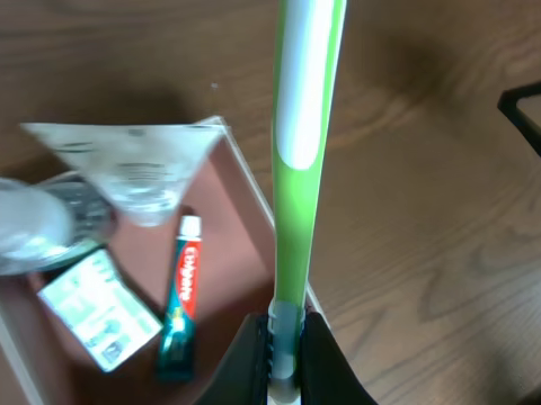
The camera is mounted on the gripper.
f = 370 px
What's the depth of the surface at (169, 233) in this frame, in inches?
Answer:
Roughly 13.7 inches.
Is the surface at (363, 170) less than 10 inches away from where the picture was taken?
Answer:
nope
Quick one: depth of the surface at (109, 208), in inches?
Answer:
It's about 9.9 inches away.
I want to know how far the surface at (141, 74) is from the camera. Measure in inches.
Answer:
Around 14.5 inches.
